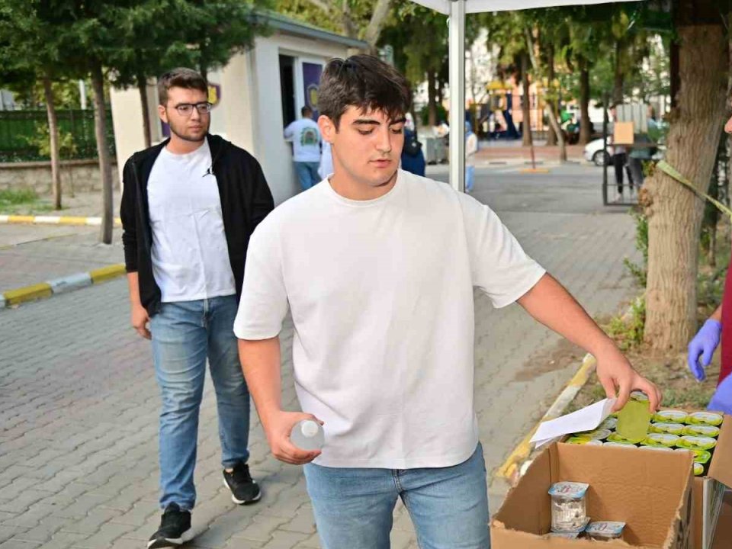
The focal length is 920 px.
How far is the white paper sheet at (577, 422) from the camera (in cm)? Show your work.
Opposite edges: (530, 440), (611, 409)
Real span ≈ 23.8 cm
Span in the image = √((611 - 530)² + (440 - 409)²) = 87 px
Distance from the camera = focal length · real span / span in the image = 920 · 23.8 / 87 = 251.7 cm
